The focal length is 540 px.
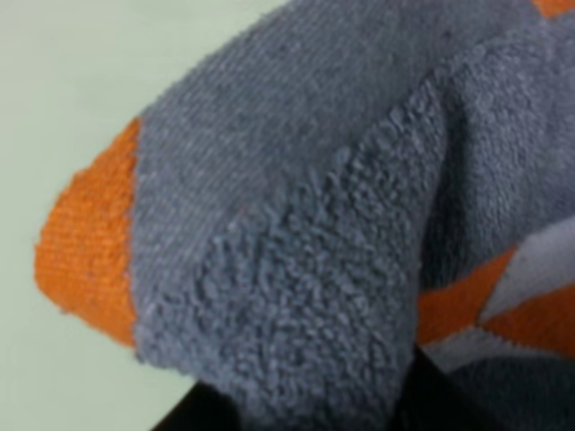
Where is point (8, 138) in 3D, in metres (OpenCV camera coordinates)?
(-0.112, -0.032, 0.217)

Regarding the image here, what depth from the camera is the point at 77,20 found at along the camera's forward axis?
195mm

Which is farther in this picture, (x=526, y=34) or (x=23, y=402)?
(x=23, y=402)

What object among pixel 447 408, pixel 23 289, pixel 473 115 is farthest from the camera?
pixel 23 289

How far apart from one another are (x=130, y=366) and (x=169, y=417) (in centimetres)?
17.3

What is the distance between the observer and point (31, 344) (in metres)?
0.251

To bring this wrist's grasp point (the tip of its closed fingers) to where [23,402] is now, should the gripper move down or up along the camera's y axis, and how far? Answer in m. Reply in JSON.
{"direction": "down", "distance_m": 0.059}

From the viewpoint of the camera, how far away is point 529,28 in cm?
12.5

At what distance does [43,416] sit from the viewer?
26.5 cm

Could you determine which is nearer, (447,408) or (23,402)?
(447,408)

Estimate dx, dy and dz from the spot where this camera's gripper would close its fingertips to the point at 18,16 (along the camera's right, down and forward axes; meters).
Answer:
(-0.103, -0.104, 0.075)

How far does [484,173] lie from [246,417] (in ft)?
0.253

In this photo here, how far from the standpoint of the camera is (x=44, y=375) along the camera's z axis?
0.840 ft

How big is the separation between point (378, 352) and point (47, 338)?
0.682ft

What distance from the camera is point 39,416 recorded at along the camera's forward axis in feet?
0.872

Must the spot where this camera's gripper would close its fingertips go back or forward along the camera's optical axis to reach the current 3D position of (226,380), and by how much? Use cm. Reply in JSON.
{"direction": "back", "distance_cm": 4.3}

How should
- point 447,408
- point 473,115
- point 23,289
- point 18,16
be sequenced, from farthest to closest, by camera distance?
point 23,289 > point 18,16 > point 473,115 > point 447,408

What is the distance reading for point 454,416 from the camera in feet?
0.266

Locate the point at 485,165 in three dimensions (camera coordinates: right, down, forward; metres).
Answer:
(0.043, -0.012, 0.123)

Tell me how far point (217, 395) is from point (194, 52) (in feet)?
0.448

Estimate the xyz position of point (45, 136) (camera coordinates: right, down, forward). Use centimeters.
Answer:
(-9.6, -3.2, 21.3)

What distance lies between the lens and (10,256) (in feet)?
0.775

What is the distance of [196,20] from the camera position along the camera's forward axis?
187mm

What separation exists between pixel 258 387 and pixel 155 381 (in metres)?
0.178

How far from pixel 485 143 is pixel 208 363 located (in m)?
0.079

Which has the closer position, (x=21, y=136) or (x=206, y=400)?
(x=206, y=400)

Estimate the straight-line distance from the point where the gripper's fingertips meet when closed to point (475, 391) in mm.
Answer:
47
